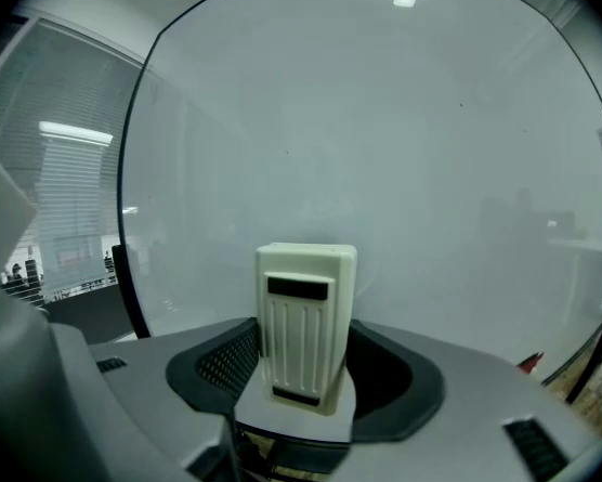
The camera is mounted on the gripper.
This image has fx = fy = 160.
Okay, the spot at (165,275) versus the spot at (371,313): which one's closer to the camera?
The spot at (371,313)
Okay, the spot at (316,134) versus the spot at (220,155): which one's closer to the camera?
The spot at (316,134)
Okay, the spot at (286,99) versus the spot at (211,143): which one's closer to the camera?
The spot at (286,99)
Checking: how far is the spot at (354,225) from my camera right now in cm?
11 cm
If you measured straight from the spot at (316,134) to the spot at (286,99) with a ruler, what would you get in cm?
5 cm
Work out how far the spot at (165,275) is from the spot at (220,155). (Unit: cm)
16 cm
